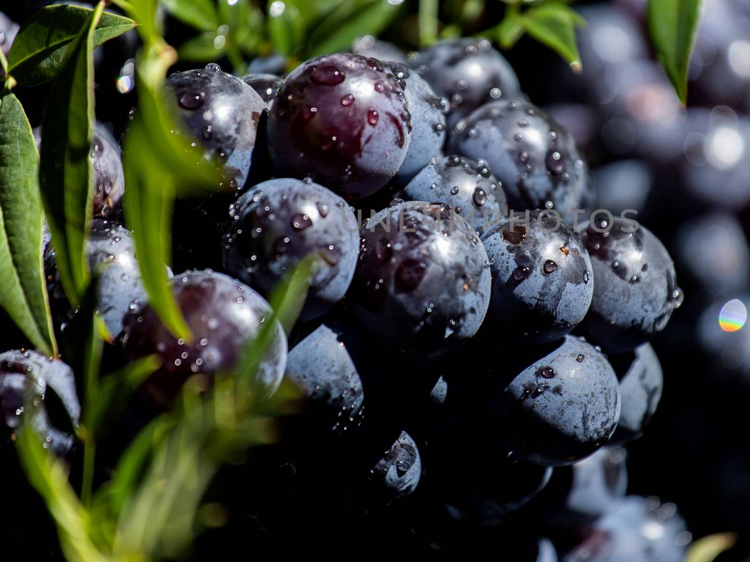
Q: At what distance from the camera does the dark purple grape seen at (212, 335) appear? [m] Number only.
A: 0.181
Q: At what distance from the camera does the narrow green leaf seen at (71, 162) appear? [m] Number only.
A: 0.175
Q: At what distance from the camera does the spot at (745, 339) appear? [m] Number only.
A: 0.259
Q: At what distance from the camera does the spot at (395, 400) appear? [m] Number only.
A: 0.202
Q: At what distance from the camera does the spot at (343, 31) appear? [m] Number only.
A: 0.241
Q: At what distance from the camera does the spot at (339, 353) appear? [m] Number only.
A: 0.193
